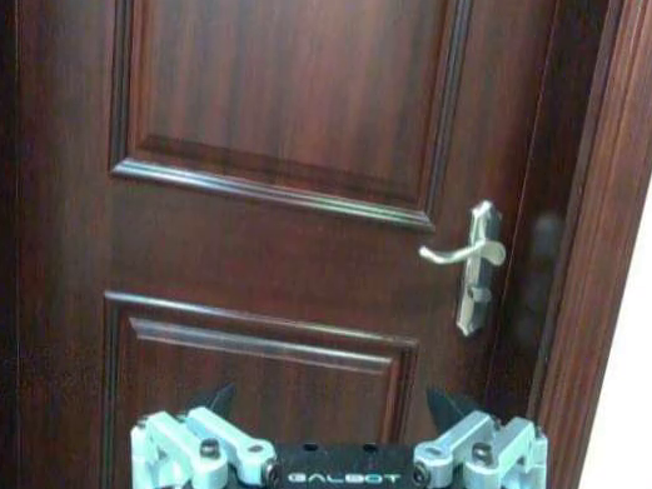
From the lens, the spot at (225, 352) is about 0.606 m away.
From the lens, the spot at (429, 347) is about 0.634 m away.
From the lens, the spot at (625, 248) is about 0.500 m away.
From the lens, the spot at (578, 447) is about 0.529 m away.
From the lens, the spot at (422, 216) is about 0.603 m away.
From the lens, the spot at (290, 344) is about 0.613 m away.
